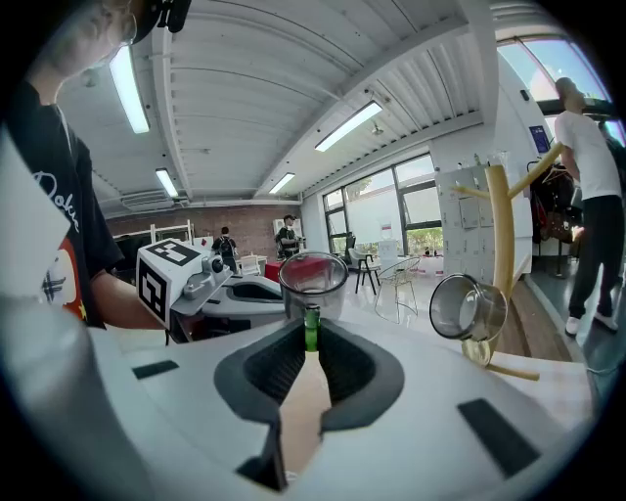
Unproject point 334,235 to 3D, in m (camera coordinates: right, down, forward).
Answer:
(0.745, -0.437, 4.860)

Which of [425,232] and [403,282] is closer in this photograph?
[403,282]

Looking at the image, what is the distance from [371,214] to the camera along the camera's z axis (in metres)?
3.73

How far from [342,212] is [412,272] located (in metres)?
2.70

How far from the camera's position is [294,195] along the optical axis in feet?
17.22

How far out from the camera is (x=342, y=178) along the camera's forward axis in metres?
3.88

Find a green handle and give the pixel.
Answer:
[311,330]

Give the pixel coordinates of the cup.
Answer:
[313,283]

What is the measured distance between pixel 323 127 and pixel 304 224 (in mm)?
3619

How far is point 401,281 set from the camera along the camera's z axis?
2448 mm

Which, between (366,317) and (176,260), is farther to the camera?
(366,317)

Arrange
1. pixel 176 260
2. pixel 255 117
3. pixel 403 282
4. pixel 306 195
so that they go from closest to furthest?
pixel 176 260 < pixel 255 117 < pixel 403 282 < pixel 306 195

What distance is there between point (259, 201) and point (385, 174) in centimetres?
381.7

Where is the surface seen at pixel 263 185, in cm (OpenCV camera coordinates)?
(-129.1, -169.5, 369.2)

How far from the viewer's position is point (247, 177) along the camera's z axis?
3465 mm

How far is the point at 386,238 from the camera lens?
291.7cm

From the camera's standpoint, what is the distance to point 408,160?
8.767 ft

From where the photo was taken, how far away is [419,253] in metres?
2.85

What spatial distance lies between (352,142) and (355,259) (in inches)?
92.96
